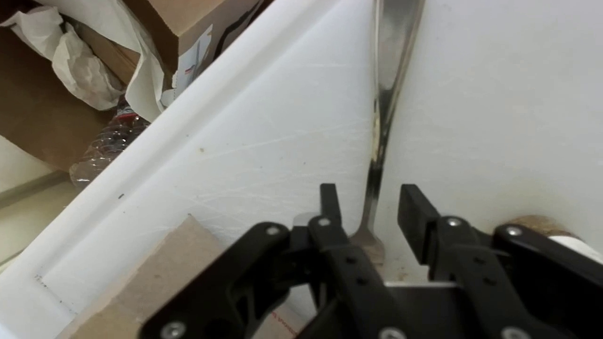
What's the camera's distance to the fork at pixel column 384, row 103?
Looks like 17.1 centimeters.
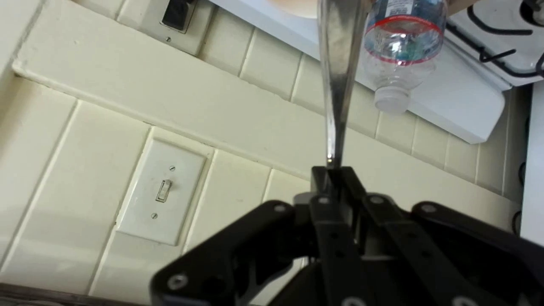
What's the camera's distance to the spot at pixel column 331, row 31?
Looks like 14.8 centimeters.
